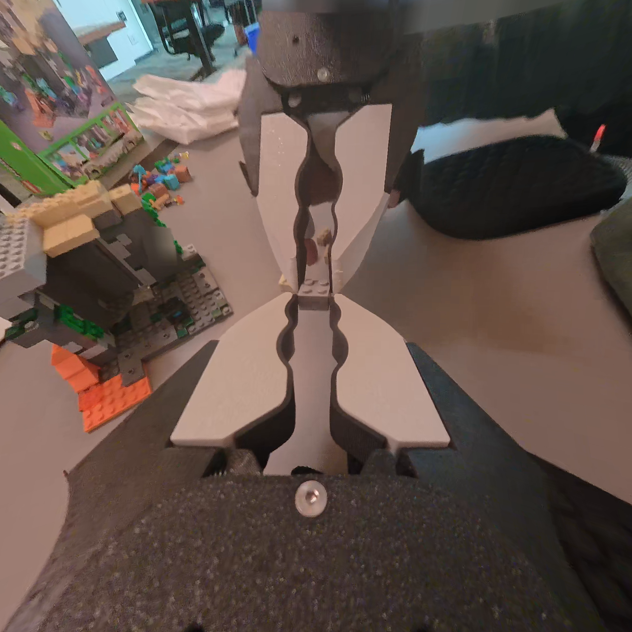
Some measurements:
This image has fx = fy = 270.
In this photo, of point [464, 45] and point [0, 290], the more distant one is point [464, 45].
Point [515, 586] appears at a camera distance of 0.040 metres.
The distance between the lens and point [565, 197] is 0.233 metres.
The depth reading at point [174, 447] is 0.061 metres.
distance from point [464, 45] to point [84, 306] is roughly 0.343 metres
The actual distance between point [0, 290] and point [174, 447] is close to 0.175 metres.
